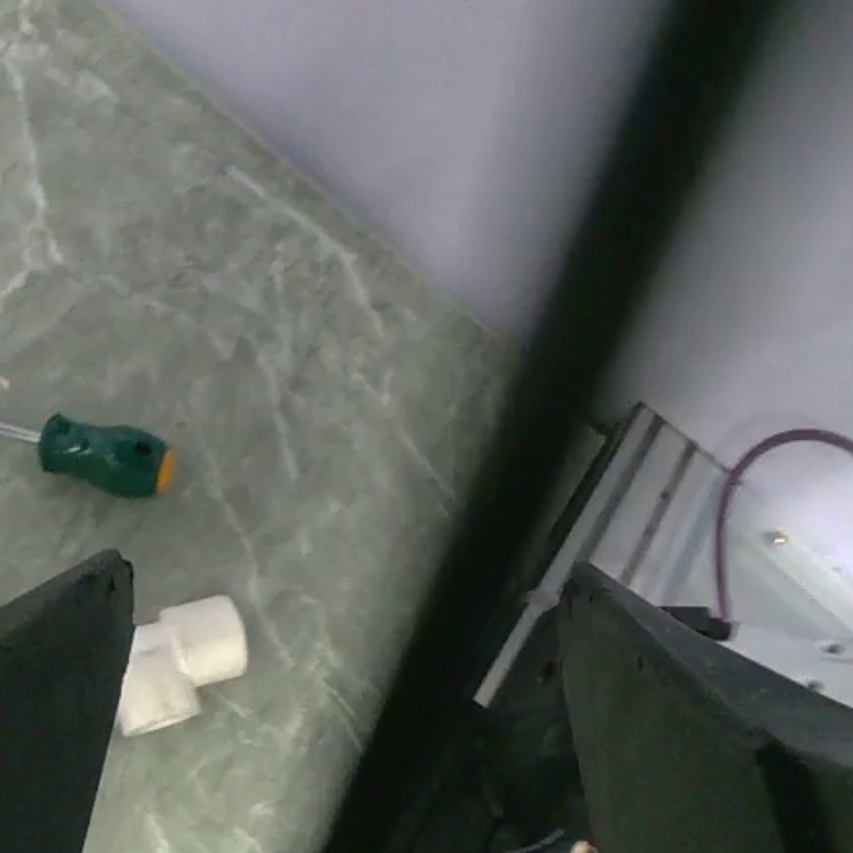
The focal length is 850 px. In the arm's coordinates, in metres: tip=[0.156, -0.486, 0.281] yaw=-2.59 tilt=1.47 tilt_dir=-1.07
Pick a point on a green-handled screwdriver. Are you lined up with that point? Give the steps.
Green-handled screwdriver: at (85, 452)
Going straight down, the gripper lands at: (110, 826)
Offset right in the picture ≈ -0.045 m
Offset up in the picture ≈ 0.157 m
Picture right, in the arm's axes = (cos(yaw), sin(yaw)) = (cos(-2.59), sin(-2.59)) = (-0.852, -0.524)
Picture up, in the arm's axes = (-sin(yaw), cos(yaw)) = (0.524, -0.852)
Move = offset right × picture right + offset up × picture up = -0.045 × (-0.852, -0.524) + 0.157 × (0.524, -0.852) = (0.121, -0.110) m
Goal = tip + move = (0.156, -0.486) + (0.121, -0.110) = (0.277, -0.596) m
Length of the move = √(0.121² + (-0.110)²) = 0.164 m
Lined up (within 0.02 m)? 0.164 ≥ 0.02, so no
